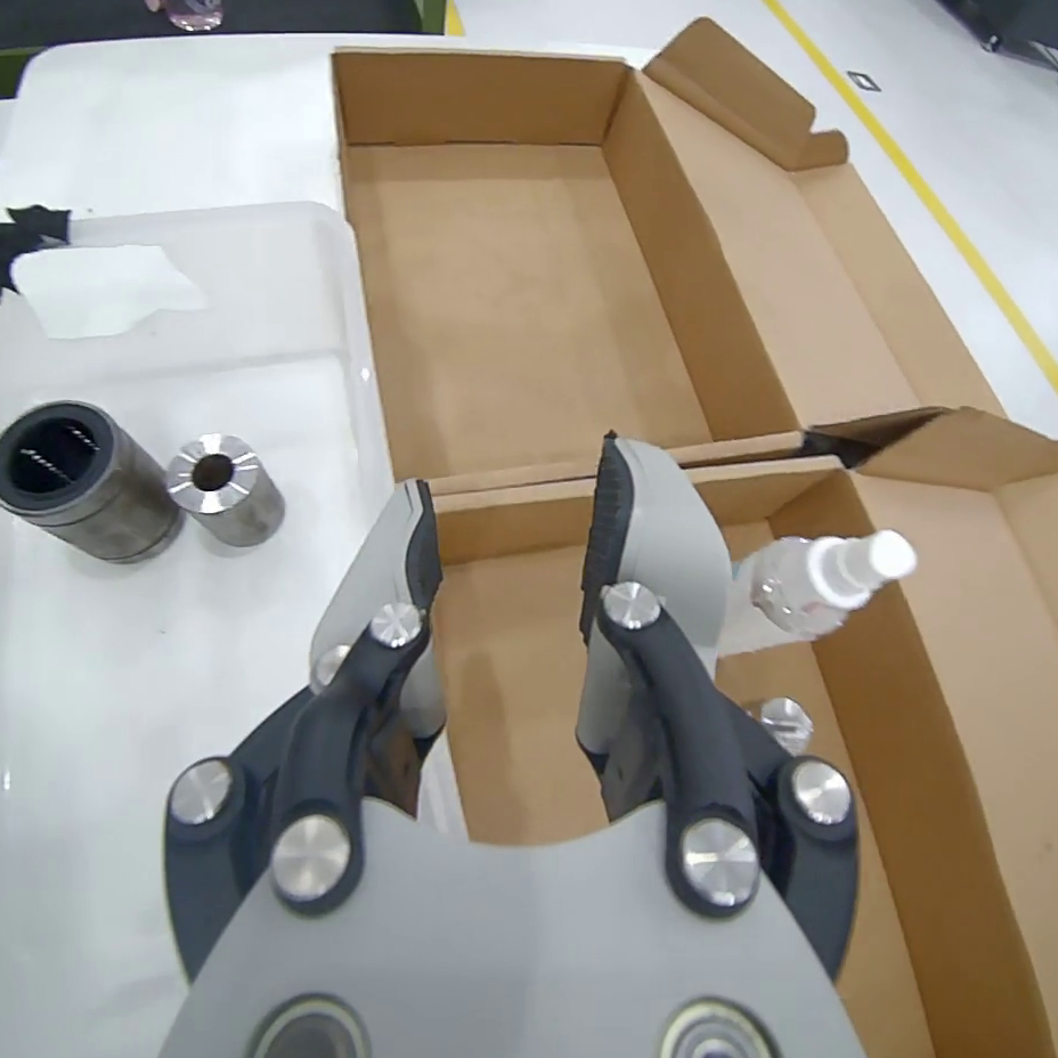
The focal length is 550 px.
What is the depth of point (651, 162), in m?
0.382
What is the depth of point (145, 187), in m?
0.360
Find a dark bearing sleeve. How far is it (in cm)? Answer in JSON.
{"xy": [86, 498], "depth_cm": 20.9}
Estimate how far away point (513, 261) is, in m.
0.381
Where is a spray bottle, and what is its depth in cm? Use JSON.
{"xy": [823, 582], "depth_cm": 19.0}
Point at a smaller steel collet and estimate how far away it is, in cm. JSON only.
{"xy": [226, 493], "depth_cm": 23.8}
